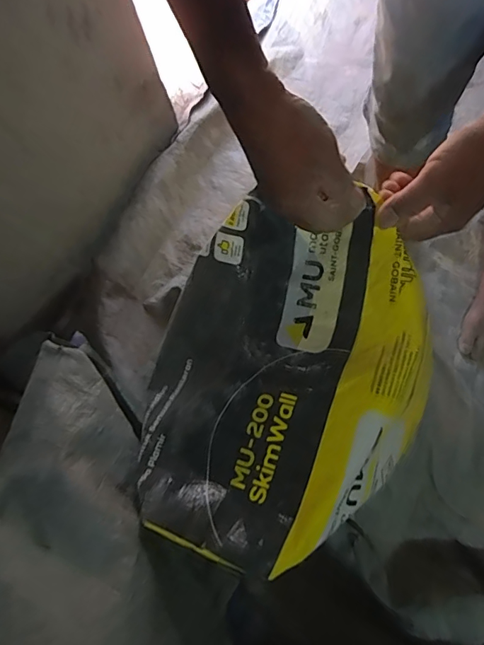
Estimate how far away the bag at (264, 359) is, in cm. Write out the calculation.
Edges: (364, 186), (236, 571)
True span: about 37.3 cm
Apparent span = sqrt((364 - 236)^2 + (571 - 186)^2) = 406 px
Focal length: about 450 px
Depth = focal length * true span / apparent span = 450 * 37.3 / 406 = 41.3 cm
